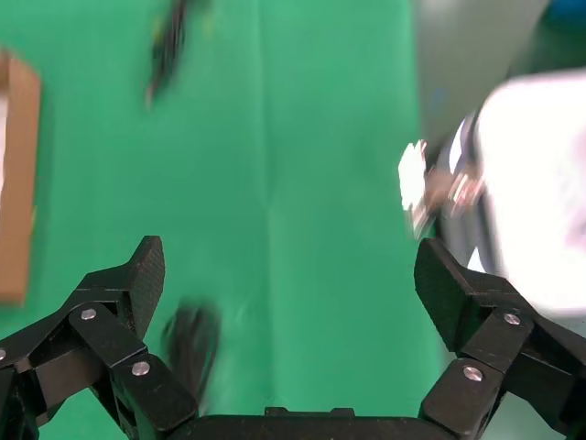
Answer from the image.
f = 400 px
Could you estimate how far the surface at (303, 158) is from the camera in mm? A rough figure will do. Tell me briefly. -> Looking through the camera, the surface at (303, 158) is about 387 millimetres away.
What's the camera's distance to the surface at (361, 81) in mm? A rough figure will do. Tell me briefly. -> The distance between the lens and the surface at (361, 81) is 399 millimetres.
Please tell me the depth of the surface at (482, 44) as seen from the camera. Answer in mm. A rough figure will do. Tell me briefly. -> The camera is separated from the surface at (482, 44) by 406 millimetres.
